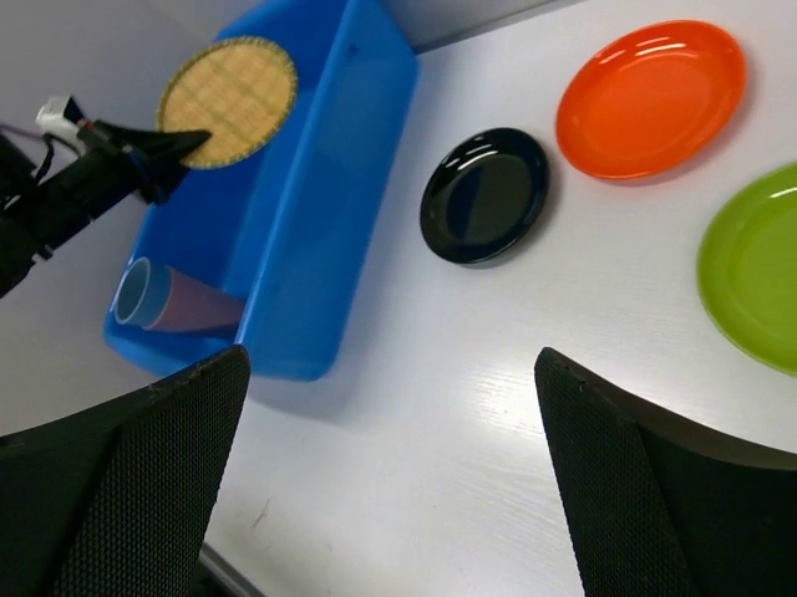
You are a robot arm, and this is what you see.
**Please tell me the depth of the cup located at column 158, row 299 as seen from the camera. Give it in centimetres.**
59.9 cm.

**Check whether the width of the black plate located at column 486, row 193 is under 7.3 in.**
Yes.

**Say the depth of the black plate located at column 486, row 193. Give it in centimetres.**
49.9 cm.

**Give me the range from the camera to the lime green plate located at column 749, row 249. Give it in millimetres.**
336 mm.

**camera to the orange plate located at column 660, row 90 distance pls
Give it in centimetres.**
41.5 cm.

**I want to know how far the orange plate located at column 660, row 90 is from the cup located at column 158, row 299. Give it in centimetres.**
58.5 cm.

